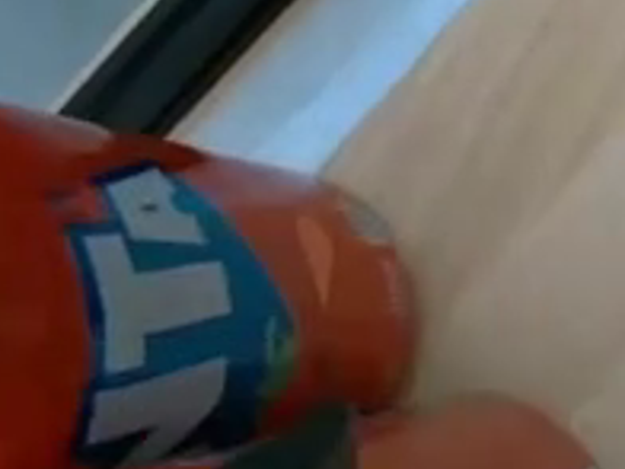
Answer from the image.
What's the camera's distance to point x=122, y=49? Approximately 30.4 cm.
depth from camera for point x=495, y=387 Approximately 21.4 cm.
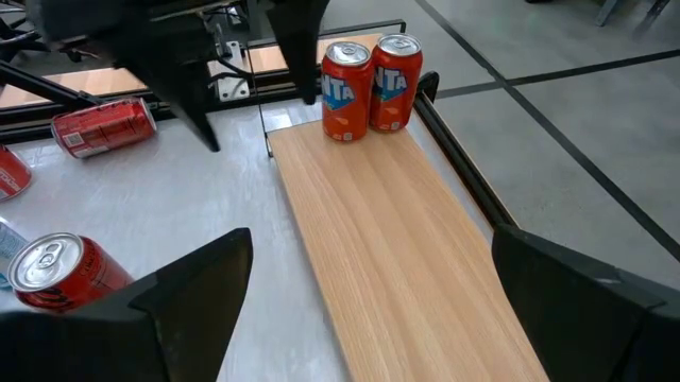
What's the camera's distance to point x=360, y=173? Approximately 45.5 cm.
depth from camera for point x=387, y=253 Approximately 38.3 cm.
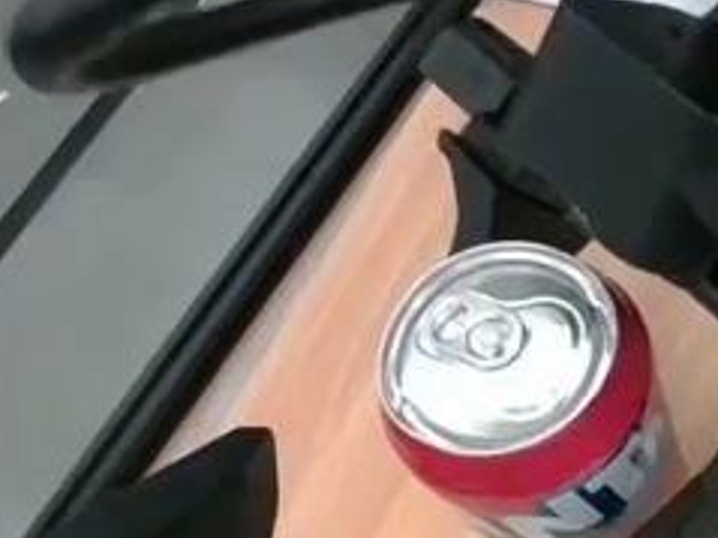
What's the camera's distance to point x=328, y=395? Approximately 37.2 cm.
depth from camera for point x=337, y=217 Approximately 47.0 cm.
